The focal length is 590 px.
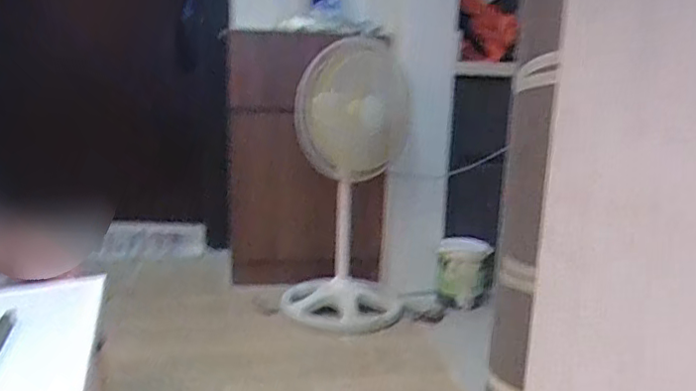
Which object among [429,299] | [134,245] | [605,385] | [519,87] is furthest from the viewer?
[134,245]

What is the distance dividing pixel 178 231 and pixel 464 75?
1340mm

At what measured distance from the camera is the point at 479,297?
2.266 metres

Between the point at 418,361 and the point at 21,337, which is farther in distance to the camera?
the point at 418,361

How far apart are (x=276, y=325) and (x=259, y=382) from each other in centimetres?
27.6

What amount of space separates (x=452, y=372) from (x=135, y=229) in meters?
1.492

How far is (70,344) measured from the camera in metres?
0.901

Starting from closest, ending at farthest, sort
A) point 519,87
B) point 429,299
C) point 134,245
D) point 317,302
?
point 519,87, point 317,302, point 429,299, point 134,245

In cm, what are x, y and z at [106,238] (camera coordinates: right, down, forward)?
(-104.9, 18.7, 256.7)

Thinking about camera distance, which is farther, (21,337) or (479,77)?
(479,77)

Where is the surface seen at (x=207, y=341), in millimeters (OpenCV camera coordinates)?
(-423, 441, 1780)

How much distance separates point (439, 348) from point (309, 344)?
0.403 metres

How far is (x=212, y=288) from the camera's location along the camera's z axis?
2.112 meters

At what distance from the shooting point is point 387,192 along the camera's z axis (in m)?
2.224

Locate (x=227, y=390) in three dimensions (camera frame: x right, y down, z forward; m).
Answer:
(-0.309, 0.500, 1.515)

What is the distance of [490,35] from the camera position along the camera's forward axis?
2.229 m

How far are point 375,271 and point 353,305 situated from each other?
0.566 meters

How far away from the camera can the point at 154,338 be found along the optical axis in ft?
5.908

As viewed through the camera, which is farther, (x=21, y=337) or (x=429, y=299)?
(x=429, y=299)

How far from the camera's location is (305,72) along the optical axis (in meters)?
1.859

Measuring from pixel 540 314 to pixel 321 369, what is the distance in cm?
75.1

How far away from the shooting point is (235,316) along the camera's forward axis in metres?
1.919

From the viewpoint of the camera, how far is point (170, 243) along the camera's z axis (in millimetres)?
2532
